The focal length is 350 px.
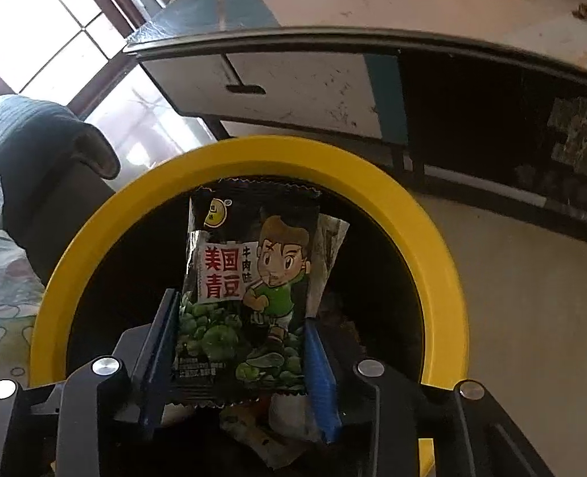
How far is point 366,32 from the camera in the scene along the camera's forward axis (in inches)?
16.52

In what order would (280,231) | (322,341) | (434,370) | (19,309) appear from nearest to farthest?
(322,341) < (280,231) < (434,370) < (19,309)

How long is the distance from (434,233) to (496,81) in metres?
0.350

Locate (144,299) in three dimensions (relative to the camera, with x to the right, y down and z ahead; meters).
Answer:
(-0.120, 0.052, 0.266)

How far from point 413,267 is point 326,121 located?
557 millimetres

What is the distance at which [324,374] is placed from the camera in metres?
0.086

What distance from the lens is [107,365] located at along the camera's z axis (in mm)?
71

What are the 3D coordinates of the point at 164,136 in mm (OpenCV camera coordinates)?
(-498, -399, 1256)

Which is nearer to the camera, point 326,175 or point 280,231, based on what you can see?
point 280,231

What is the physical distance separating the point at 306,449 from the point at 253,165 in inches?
11.52

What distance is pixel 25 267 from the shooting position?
24.1 centimetres

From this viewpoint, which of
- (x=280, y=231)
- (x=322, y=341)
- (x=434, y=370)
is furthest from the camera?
(x=434, y=370)

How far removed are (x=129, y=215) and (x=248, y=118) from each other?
613 millimetres

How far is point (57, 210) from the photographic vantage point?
2.481ft

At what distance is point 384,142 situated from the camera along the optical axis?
646mm

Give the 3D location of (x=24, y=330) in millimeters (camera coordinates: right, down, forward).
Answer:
(-191, 72, 192)

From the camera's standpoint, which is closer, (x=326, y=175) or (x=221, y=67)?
(x=326, y=175)

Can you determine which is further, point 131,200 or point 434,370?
point 131,200

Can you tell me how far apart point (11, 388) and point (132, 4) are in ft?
7.115

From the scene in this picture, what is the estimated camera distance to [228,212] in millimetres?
121

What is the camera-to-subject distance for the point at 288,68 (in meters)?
0.573

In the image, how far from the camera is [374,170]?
200mm

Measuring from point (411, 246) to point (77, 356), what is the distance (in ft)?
0.768
